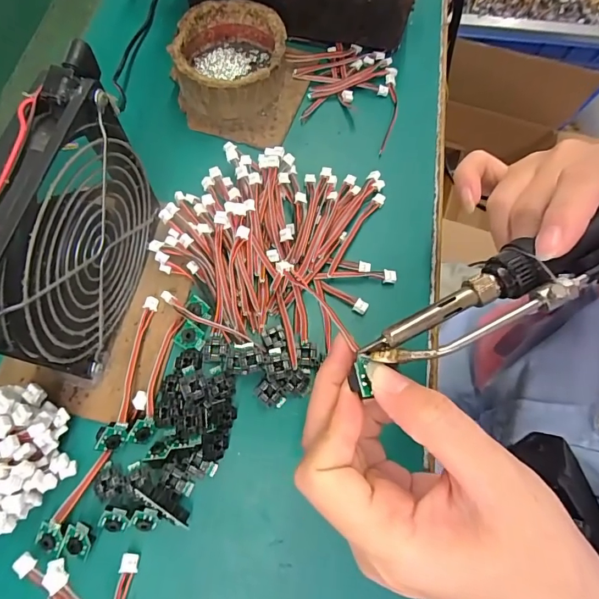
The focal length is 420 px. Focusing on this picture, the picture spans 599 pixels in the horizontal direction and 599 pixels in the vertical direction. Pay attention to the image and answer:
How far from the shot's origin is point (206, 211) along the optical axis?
0.275m

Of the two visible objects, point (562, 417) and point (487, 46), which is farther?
point (487, 46)

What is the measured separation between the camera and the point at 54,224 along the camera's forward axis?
0.532ft

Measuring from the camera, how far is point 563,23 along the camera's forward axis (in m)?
0.883

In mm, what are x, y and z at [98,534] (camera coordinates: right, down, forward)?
(-105, 119, 221)

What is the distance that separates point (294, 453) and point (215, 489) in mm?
47

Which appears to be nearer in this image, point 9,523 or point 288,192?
point 9,523

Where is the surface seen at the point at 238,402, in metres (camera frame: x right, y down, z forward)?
(-0.038, 0.059, 0.252)

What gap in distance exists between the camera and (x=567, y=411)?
26.0cm

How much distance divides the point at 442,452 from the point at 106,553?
0.581ft

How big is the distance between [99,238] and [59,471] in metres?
0.124

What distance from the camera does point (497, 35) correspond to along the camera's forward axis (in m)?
0.870

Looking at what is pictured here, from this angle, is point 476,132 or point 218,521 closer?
point 218,521

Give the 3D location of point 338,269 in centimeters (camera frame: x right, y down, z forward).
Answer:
(2.4, -2.1, 27.8)

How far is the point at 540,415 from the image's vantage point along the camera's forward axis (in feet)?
0.884

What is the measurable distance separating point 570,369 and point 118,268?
273mm

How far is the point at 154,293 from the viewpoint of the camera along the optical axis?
26.4 cm

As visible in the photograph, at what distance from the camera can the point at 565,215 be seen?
0.175 meters

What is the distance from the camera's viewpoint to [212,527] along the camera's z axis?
232 millimetres

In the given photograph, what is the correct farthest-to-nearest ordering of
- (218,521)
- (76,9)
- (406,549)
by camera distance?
1. (76,9)
2. (218,521)
3. (406,549)

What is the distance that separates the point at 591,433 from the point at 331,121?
25.3 cm

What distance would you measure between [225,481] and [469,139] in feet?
3.480

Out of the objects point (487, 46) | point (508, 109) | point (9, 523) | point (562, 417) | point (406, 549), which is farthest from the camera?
point (508, 109)
